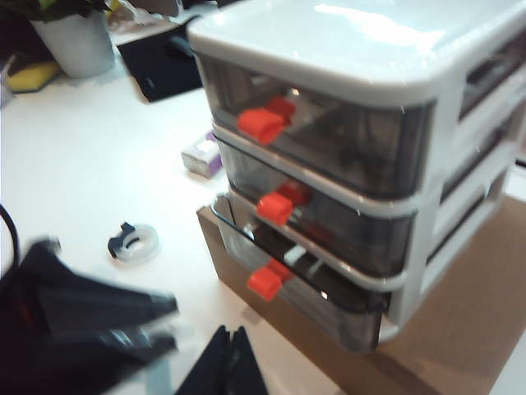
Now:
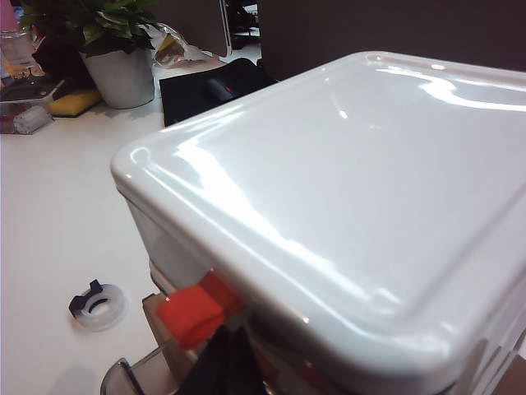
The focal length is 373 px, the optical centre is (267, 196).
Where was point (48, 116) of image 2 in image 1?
[8, 93]
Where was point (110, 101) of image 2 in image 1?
[71, 71]
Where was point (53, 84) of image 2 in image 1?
[4, 61]
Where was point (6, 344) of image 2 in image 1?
hidden
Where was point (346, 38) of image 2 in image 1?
out of view
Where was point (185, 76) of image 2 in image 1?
[144, 39]
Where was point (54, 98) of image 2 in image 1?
[9, 74]
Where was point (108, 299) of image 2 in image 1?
[141, 238]
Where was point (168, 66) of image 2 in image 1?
[118, 32]
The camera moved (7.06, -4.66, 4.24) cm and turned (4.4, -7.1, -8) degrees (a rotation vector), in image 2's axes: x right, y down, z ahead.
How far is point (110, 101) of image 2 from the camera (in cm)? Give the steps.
Match in image 1: (71, 71)
Lens distortion: small
Corrected for the turn = (71, 71) rotated by (-4.4, 7.1, 8) degrees = (146, 87)
Shift in x = 146 − 110 = 36 px
Pixels from centre = 146 − 267 = -121 px
Depth = (focal length × move right − pixels from centre × move ahead) / shift = (373 × 7.06 − (-121) × 4.24) / 36 = (2633.38 − (-513.04)) / 36 = 3146.42 / 36 = 87.4 cm
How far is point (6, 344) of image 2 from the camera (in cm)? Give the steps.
Match in image 1: hidden, so can't triangulate
Depth by eye ≈ 37.2 cm
